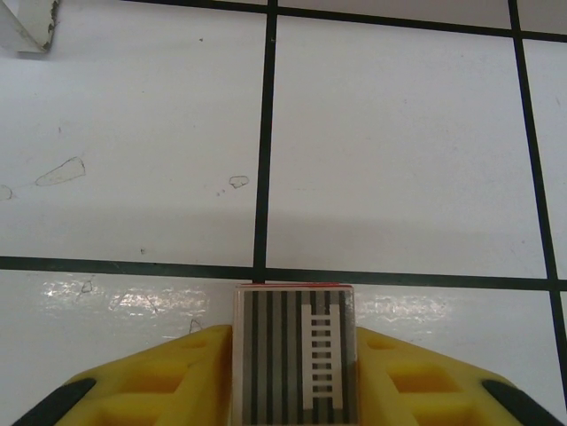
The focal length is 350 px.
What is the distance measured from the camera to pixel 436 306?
113mm

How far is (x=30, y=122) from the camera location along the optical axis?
0.12 meters

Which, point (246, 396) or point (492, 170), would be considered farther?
point (492, 170)

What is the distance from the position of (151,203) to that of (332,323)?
0.234ft

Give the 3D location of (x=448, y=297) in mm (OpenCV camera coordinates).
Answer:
(55, 27, 114)

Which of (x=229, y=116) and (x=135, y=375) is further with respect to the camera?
(x=229, y=116)

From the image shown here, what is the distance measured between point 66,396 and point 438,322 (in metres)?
0.10

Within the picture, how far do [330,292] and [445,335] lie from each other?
0.195 feet

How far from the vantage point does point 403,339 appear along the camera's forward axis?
0.361 feet

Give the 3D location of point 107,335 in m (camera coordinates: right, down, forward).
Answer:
(-0.052, 0.036, 0.103)

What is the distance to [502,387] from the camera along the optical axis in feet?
0.20

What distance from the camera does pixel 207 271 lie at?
110 millimetres

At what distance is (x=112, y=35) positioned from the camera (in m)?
0.13

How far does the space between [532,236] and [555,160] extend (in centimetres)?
3.2

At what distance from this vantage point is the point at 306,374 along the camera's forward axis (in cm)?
7.0

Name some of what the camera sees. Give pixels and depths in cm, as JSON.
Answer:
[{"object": "floor", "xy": [399, 132], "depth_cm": 12.7}]

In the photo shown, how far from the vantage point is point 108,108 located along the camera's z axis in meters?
0.12
